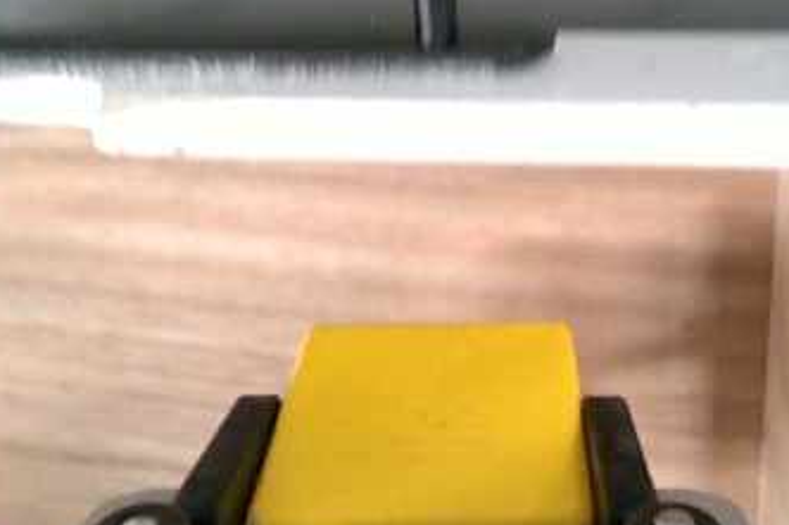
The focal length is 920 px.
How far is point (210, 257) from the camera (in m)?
0.22
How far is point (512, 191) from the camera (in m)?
0.21
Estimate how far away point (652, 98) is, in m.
0.15
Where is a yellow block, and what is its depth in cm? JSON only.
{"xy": [421, 514], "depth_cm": 12.9}
